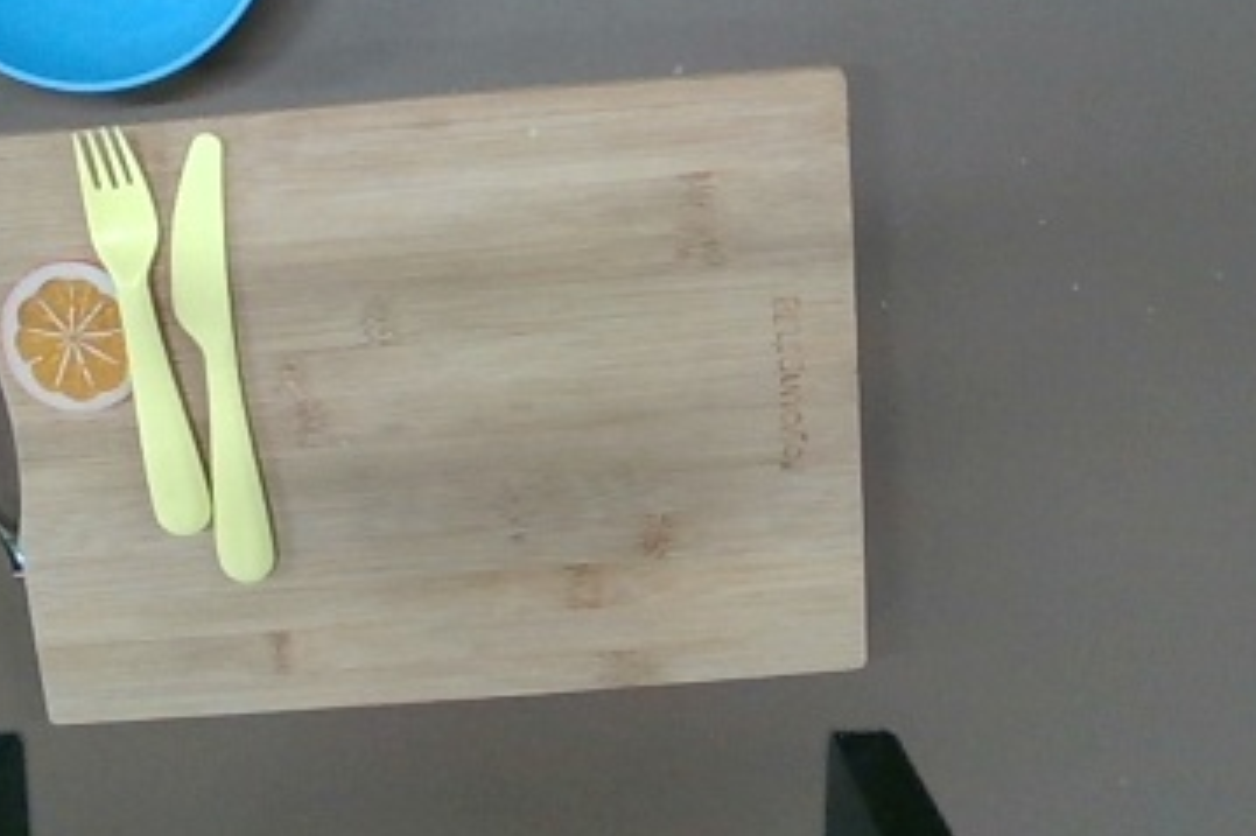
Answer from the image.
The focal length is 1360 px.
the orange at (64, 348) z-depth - 20.1 in
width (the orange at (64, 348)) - 1.9 in
